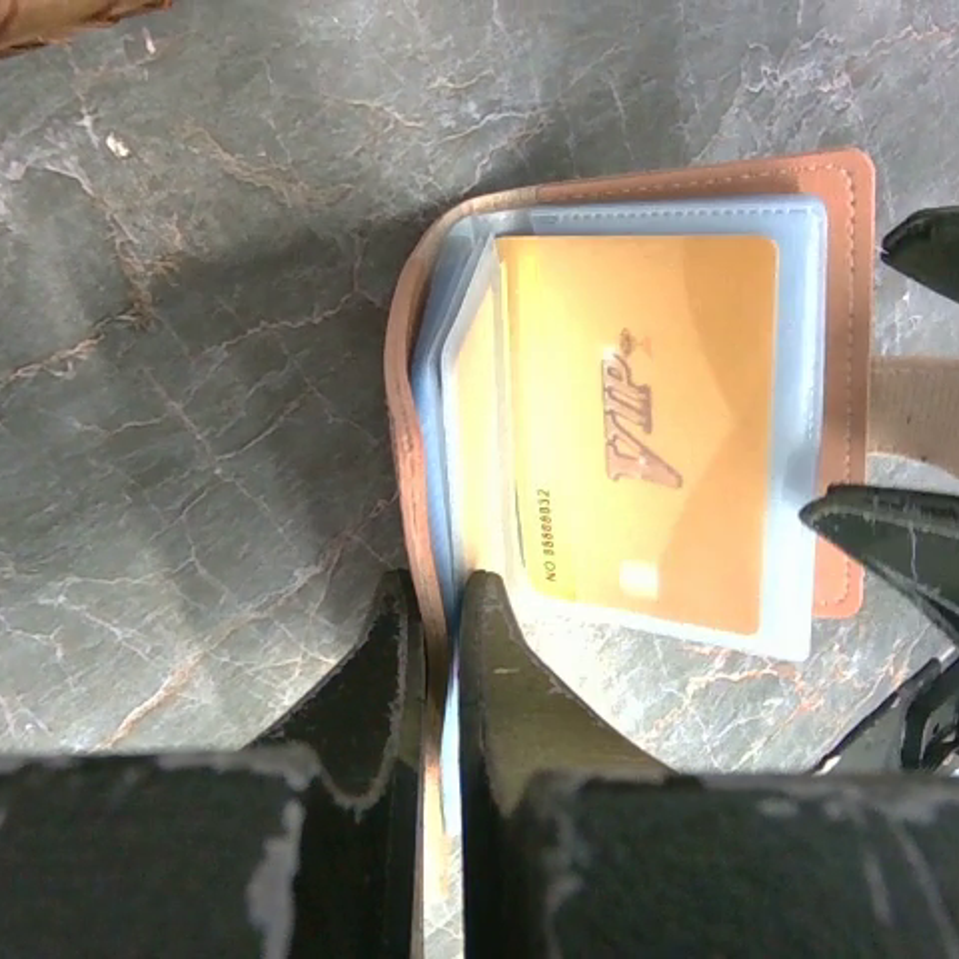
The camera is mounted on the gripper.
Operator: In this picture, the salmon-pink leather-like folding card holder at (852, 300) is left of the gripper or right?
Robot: Right.
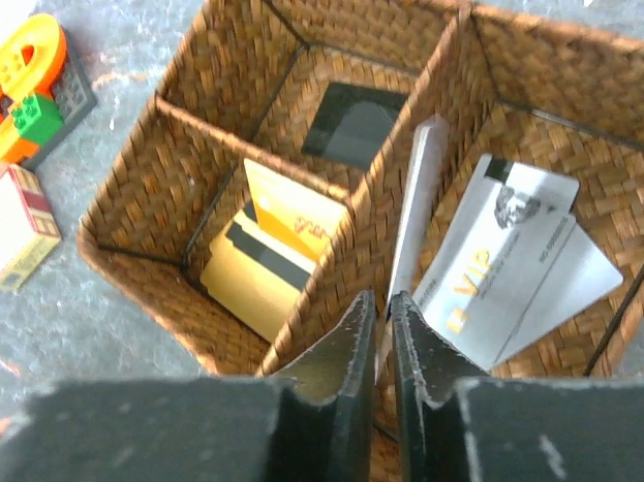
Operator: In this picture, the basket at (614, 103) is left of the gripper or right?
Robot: Right.
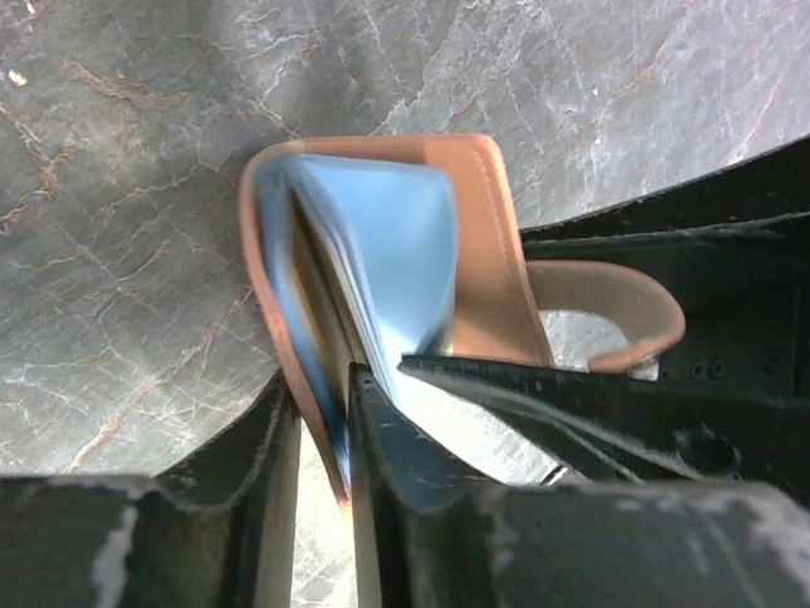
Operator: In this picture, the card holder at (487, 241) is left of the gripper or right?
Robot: Right.
